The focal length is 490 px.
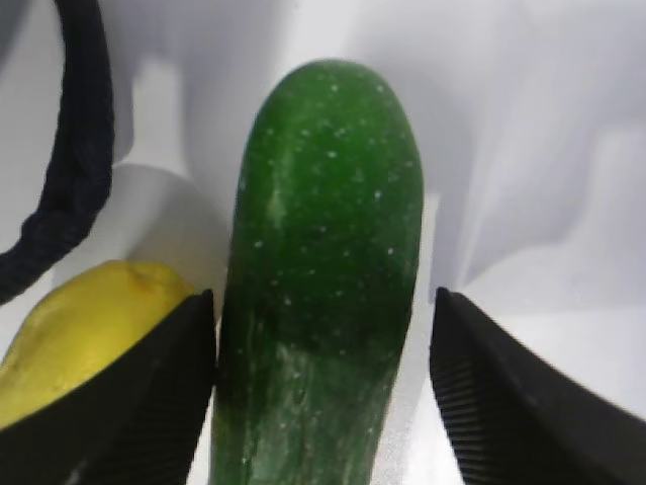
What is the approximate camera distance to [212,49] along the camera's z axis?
13.3cm

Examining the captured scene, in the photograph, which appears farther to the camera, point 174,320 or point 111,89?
point 111,89

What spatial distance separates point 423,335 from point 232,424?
5.9cm

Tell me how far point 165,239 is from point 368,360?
0.239 ft

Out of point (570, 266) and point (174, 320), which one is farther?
point (570, 266)

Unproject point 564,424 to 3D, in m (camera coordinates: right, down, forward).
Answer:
(0.033, 0.025, 0.069)

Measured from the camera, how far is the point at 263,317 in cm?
10.2

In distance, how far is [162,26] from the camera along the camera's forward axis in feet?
0.438

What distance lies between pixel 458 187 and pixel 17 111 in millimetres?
128

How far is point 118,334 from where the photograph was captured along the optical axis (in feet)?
0.363

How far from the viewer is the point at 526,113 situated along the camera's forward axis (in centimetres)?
12.5

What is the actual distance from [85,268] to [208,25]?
0.080 meters

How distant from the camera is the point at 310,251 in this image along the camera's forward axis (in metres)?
0.099

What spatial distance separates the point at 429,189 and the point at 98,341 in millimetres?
88

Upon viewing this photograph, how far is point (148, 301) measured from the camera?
11.2 centimetres

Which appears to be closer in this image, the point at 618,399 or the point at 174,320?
the point at 174,320

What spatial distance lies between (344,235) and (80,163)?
0.085 meters

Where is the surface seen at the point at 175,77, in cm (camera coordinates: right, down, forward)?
(-4.1, -4.6, 13.6)

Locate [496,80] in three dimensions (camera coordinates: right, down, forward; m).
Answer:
(0.044, -0.041, 0.124)

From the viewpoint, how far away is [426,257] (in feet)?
0.448

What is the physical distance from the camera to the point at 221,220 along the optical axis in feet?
0.467
